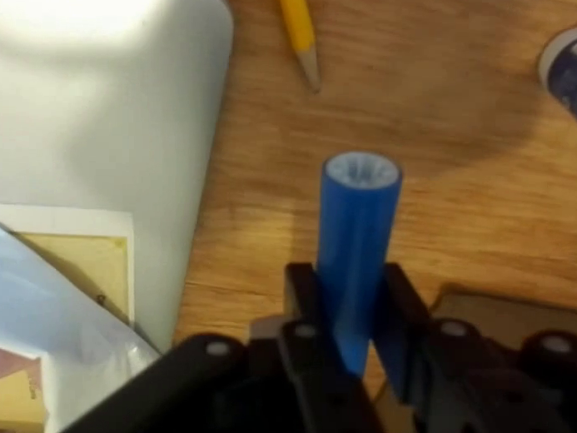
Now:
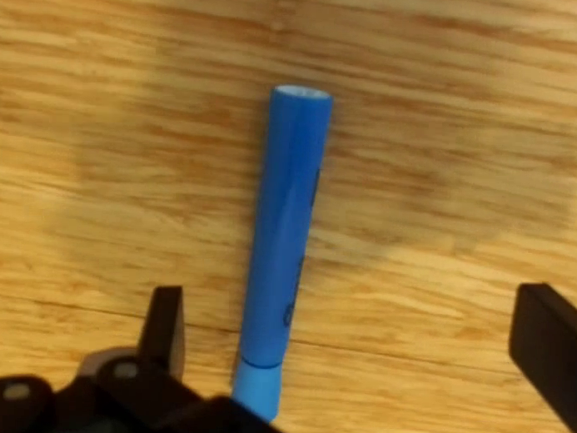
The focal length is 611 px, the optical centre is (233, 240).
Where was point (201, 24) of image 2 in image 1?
out of view
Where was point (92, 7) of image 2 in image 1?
out of view
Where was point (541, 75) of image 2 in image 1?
out of view
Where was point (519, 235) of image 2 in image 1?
out of view
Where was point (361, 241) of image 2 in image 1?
out of view
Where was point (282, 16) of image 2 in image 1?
out of view
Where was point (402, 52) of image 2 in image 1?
out of view
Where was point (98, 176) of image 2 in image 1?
out of view
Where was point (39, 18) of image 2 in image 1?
out of view
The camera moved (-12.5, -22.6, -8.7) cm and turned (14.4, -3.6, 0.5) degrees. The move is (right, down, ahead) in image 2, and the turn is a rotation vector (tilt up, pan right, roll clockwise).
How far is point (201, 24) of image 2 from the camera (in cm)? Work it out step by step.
In image 1: out of view, so can't triangulate
Depth by eye ≈ 17.5 cm
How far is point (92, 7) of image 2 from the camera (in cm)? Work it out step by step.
In image 1: out of view, so can't triangulate
Depth by eye ≈ 17.3 cm
